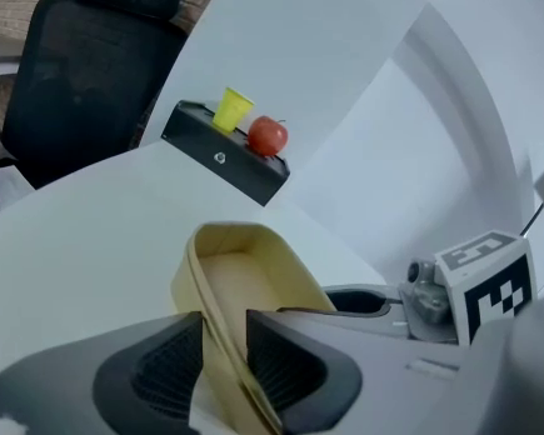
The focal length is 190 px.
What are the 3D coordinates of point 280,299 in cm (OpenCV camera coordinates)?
(1.0, 7.7, 17.4)

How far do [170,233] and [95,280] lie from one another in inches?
3.50

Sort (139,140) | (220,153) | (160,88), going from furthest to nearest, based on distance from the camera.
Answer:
(139,140) > (160,88) > (220,153)

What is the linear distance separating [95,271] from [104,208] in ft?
0.227

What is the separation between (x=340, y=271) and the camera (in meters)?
0.419

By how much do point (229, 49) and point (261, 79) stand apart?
0.105m

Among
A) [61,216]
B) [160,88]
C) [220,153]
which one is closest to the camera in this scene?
[61,216]

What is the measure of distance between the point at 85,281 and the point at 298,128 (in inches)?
18.59

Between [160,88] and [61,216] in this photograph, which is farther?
[160,88]

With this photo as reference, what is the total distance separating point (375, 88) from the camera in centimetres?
54.3

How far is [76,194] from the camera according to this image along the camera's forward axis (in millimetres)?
115

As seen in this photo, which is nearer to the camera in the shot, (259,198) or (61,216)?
(61,216)

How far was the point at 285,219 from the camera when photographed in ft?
1.329

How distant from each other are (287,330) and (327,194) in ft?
2.251

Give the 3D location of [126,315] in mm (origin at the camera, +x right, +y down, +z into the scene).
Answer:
(-95, 69, 94)

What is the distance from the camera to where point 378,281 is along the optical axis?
0.604m

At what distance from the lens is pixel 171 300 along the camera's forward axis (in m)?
0.126

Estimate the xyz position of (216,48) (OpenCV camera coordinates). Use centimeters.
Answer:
(-10.3, -39.5, 33.8)

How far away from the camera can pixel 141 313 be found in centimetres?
10.3

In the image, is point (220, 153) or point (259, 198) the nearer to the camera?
point (220, 153)

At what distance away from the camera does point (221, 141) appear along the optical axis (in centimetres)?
31.0

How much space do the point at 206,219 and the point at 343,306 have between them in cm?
18.5

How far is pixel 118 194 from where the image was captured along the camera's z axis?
0.153 metres
